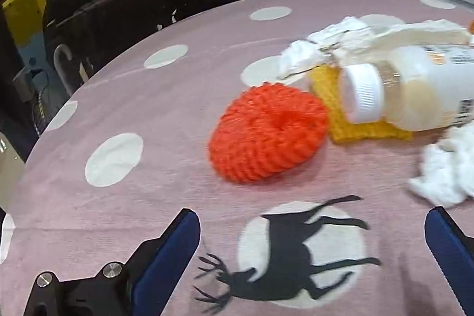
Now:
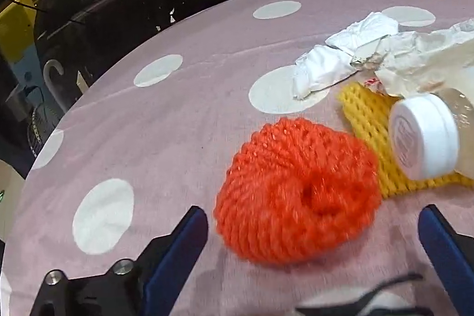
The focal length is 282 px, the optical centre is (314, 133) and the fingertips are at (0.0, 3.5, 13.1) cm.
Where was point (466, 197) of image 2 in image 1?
[403, 148]
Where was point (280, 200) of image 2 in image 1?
[255, 134]
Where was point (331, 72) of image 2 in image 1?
[307, 59]
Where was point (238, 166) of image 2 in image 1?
[229, 110]
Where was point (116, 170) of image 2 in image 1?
[126, 127]
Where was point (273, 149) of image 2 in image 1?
[254, 101]
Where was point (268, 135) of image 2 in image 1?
[252, 93]
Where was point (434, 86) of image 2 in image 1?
[378, 64]
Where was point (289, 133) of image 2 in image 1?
[267, 91]
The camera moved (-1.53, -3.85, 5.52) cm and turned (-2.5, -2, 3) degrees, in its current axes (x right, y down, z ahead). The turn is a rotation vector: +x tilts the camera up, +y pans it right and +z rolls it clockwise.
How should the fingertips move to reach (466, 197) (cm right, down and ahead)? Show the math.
In image 1: (403, 148)
Lens distortion: too large to triangulate
Estimated depth: about 14.5 cm
Right of the camera: about 8.9 cm
Down from the camera: about 3.7 cm
From the fingertips = (right, down, depth) - fingertips = (8.9, 3.7, 14.5) - (0.0, 3.5, 13.1) = (8.9, 0.2, 1.4) cm
Would the fingertips close on that exact spot? no
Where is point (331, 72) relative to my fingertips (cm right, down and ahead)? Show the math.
In image 1: (307, 59)
Lens distortion: small
With the camera's turn undone = (307, 59) rotated by (2.5, 2, -3) degrees = (313, 46)
Disparity in y = 46 - 72 = -26 px
Pixels from centre = 46 - 133 = -87 px
Depth = (focal length * move down - pixels from centre * move ahead) / disparity = (282 * (-3.85) - (-87) * 5.52) / (-26) = (-1085.7 - (-480.24)) / (-26) = -605.46 / (-26) = 23.3 cm
Right of the camera = (x - centre x) * depth / focal length = (331 - 314) * 23.3 / 282 = 1.4 cm
Down from the camera = (y - centre y) * depth / focal length = (72 - 133) * 23.3 / 282 = -5.0 cm
From the fingertips = (right, down, depth) - fingertips = (1.4, -5.0, 23.3) - (0.0, 3.5, 13.1) = (1.4, -8.5, 10.2) cm
Would the fingertips close on that exact spot? no
